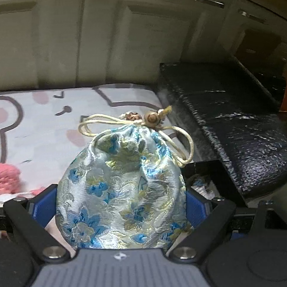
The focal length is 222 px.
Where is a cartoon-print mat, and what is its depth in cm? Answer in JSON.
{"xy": [2, 127], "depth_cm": 38.7}
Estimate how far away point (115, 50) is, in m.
0.467
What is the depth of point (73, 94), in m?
0.477
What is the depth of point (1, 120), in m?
0.399
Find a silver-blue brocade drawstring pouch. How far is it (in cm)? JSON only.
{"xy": [120, 187], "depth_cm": 13.1}
